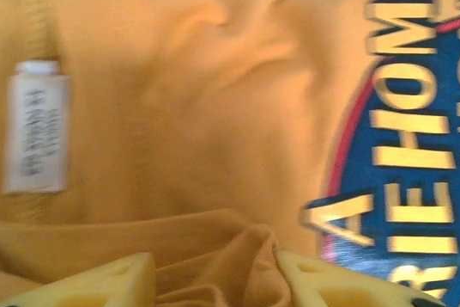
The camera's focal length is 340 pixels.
Prompt: What is the projected distance from the fingertips to the cloth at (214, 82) along the approach direction in inches? Digits only.
Response: 2.1

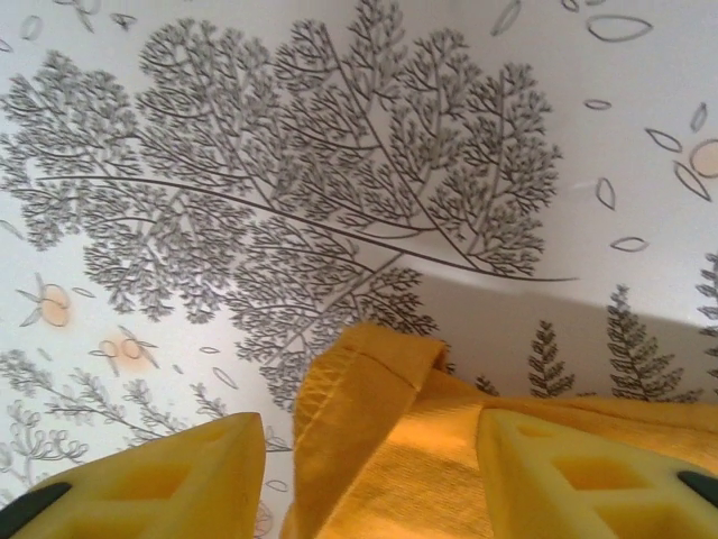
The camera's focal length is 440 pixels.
Prompt: What is the projected distance from the fingertips to the cloth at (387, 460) along the approach direction in inches? Digits only.
Response: 0.3

